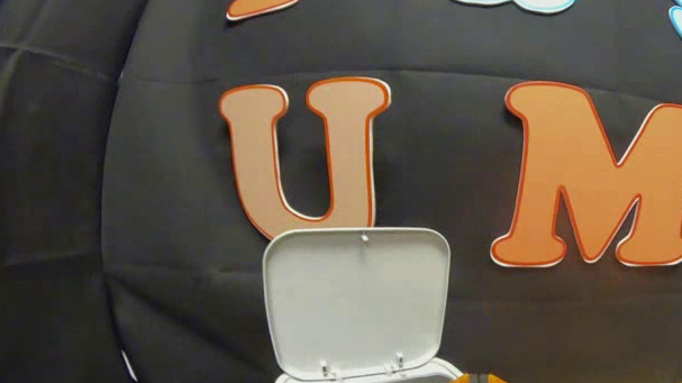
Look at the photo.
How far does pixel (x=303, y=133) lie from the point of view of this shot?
approx. 576 mm
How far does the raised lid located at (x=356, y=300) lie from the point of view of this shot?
approx. 386 mm
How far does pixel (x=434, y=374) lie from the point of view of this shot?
approx. 397 mm
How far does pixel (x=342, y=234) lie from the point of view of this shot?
approx. 367 mm
